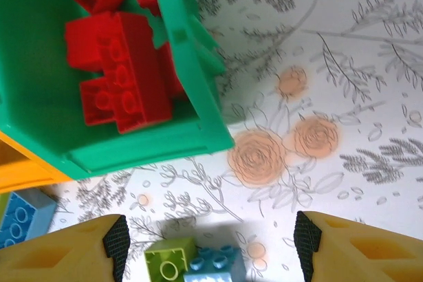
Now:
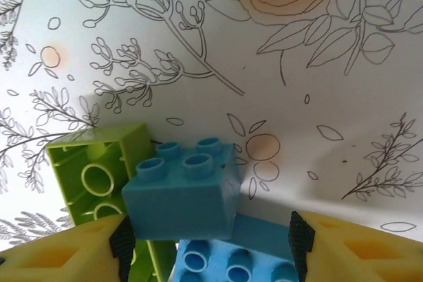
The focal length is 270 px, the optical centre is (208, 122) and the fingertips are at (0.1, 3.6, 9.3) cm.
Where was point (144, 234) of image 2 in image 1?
out of view
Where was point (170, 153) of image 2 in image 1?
[206, 254]
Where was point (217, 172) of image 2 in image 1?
[230, 266]
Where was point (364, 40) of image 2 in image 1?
[297, 196]
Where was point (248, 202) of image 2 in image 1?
out of view
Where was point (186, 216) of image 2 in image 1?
out of view
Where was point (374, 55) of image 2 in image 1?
[304, 203]
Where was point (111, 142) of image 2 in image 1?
[177, 250]
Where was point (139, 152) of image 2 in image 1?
[191, 254]
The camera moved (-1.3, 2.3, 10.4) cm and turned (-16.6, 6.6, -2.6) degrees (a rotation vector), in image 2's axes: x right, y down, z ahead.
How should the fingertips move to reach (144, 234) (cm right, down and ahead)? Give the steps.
Match in image 1: out of view, so can't triangulate
Depth by eye ≈ 8.8 cm
Right of the camera = (x - centre x) × depth / focal length = (144 - 208) × 8.8 / 270 = -2.1 cm
Down from the camera = (y - centre y) × depth / focal length = (234 - 122) × 8.8 / 270 = 3.7 cm
From the fingertips = (right, down, depth) - fingertips = (-2.1, 3.7, 8.8) - (0.1, 3.6, 9.3) = (-2.2, 0.1, -0.5) cm
Between the fingers? maybe
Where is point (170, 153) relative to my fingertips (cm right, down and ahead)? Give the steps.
Match in image 1: (206, 254)
Lens distortion: small, but the shift is too small to rely on once the turn is undone
Depth by eye ≈ 9.8 cm
Right of the camera = (x - centre x) × depth / focal length = (170 - 208) × 9.8 / 270 = -1.4 cm
Down from the camera = (y - centre y) × depth / focal length = (153 - 122) × 9.8 / 270 = 1.1 cm
From the fingertips = (right, down, depth) - fingertips = (-1.4, 1.1, 9.8) - (0.1, 3.6, 9.3) = (-1.5, -2.5, 0.5) cm
Between the fingers? no
